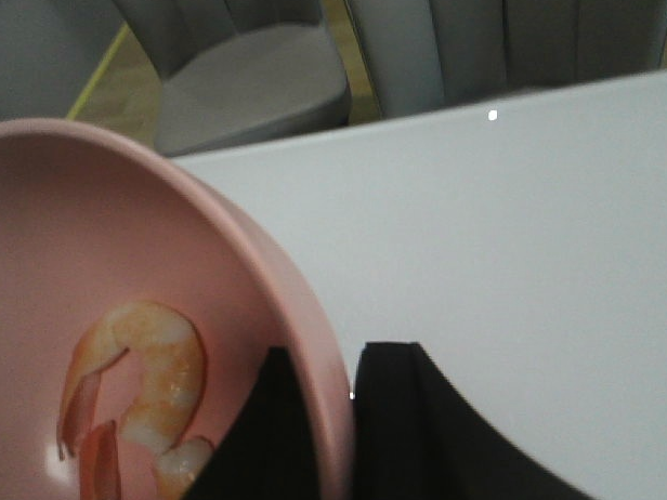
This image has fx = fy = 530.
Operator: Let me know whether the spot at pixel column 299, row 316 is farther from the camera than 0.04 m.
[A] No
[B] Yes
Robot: B
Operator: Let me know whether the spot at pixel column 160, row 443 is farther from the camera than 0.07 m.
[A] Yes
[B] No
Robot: A
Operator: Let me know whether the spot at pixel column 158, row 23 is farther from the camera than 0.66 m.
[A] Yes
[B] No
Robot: A
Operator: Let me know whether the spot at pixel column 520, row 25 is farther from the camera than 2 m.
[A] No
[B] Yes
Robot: A
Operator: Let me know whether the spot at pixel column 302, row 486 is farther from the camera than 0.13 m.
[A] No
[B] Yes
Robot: A
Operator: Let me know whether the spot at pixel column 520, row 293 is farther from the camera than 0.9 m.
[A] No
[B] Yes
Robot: A
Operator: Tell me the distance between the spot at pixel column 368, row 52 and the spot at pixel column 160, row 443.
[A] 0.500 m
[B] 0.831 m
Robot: B
